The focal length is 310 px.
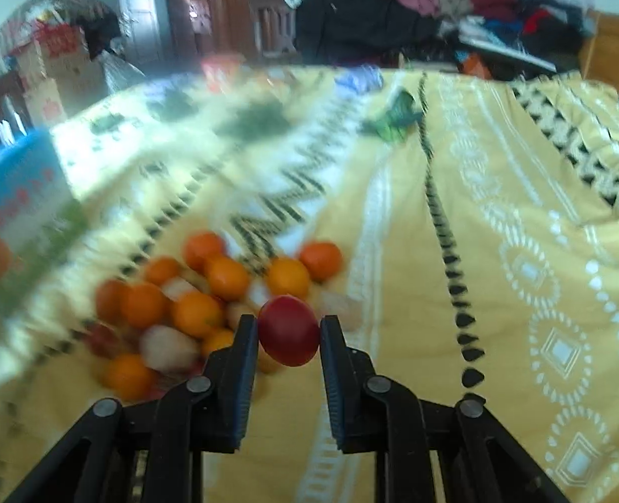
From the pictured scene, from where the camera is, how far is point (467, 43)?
2.926 feet

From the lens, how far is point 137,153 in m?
0.452

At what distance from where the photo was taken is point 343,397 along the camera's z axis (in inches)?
2.99

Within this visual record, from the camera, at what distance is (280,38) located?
1.481m

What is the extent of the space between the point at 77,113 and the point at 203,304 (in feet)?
5.727

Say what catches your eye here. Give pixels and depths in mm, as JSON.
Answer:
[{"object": "small red fruit", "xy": [289, 338], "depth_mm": 116}]

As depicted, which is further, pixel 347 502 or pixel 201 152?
pixel 201 152

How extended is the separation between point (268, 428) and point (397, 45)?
1.319 metres

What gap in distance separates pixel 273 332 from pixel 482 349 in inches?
6.29

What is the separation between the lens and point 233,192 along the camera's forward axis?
0.337 m

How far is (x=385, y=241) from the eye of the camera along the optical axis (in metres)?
0.290

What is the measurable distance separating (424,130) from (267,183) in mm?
324

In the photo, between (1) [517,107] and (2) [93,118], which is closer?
(1) [517,107]

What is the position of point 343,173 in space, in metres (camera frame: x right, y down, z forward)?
(0.044, -0.101, 0.391)

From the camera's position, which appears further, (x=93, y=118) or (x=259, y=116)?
(x=93, y=118)

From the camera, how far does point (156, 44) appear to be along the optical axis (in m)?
1.886

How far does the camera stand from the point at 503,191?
0.355 m

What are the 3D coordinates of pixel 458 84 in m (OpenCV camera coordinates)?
(0.474, -0.514, 0.778)
